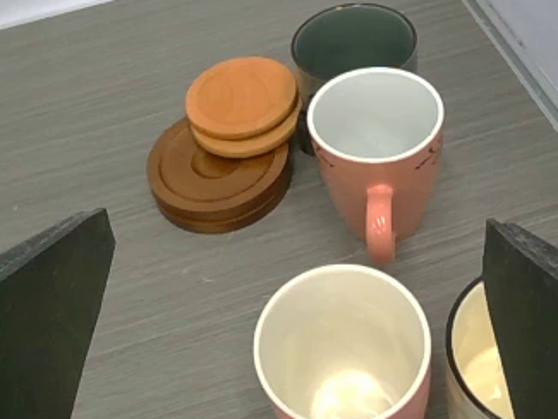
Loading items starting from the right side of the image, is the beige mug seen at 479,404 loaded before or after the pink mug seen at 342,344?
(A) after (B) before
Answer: (B)
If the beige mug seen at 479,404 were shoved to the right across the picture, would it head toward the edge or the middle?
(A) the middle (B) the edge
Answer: (B)
